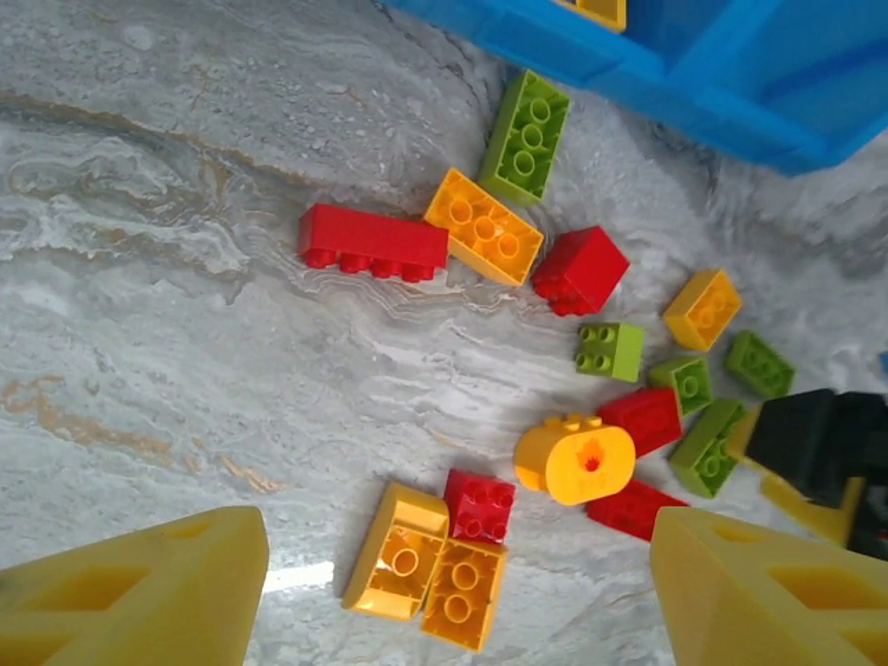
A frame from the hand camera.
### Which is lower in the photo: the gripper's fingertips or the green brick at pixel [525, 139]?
The gripper's fingertips are lower in the photo.

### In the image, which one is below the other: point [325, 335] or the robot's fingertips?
The robot's fingertips appear below point [325, 335] in the image.

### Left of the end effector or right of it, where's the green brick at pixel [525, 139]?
Right, that's it.

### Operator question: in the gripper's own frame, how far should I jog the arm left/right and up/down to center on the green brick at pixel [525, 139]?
It's 0.035 m to the right and 0.040 m up.

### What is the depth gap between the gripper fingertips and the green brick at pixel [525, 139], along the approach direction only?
0.237 m.

